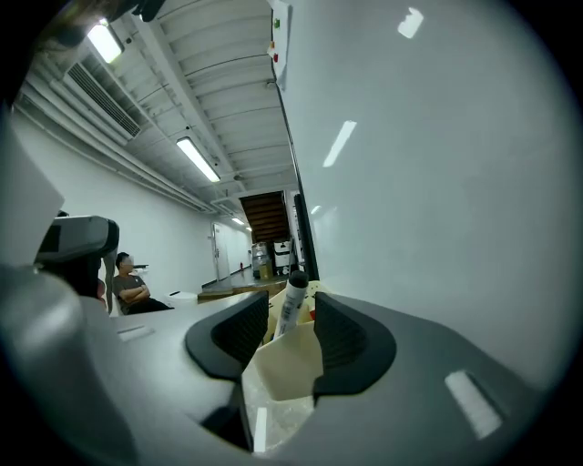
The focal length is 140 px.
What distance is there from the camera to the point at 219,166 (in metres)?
2.059

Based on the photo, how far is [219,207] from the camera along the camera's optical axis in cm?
314.3

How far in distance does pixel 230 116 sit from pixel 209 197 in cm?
220.4

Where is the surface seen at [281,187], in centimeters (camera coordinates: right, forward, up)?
(-26.8, 301.6, 94.5)

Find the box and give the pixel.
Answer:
(278, 364)

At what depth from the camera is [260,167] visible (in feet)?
7.159

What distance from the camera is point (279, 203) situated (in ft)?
11.636

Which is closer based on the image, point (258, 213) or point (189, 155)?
point (189, 155)

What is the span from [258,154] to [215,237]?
2.580 m

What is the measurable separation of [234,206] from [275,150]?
6.579ft

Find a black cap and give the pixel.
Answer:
[298, 279]

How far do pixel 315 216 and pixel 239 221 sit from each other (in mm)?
3970

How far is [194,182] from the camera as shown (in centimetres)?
229.4

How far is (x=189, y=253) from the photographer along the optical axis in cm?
254.8

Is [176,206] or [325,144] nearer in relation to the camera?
[325,144]

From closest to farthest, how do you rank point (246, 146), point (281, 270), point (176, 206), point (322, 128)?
point (322, 128)
point (246, 146)
point (176, 206)
point (281, 270)

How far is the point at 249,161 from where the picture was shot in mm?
2167

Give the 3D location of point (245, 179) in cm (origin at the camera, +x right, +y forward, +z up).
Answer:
(-98.7, 268.2, 104.2)

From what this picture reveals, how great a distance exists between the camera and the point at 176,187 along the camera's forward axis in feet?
5.956
